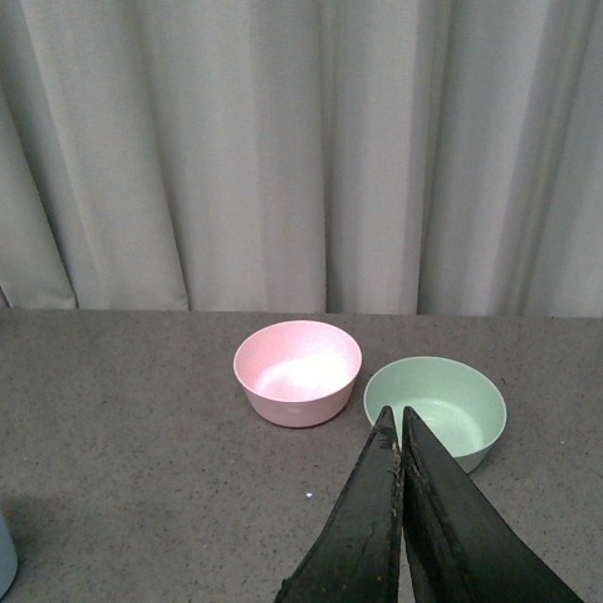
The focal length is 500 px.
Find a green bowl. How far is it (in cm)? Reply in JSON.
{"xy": [459, 402], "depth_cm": 46.4}
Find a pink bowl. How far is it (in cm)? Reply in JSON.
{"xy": [297, 367], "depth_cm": 52.0}
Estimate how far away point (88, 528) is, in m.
0.371
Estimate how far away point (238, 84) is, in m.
0.471
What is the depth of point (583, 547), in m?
0.359
